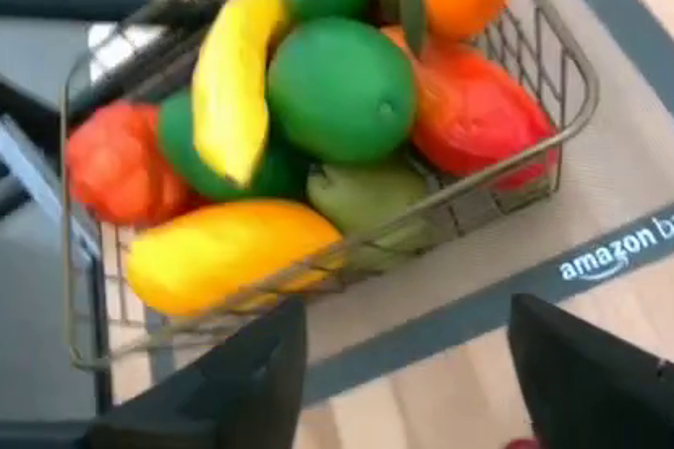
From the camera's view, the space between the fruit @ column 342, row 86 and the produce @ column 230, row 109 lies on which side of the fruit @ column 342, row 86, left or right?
left
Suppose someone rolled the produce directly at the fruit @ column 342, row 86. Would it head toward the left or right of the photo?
right
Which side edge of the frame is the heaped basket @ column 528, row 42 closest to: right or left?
right
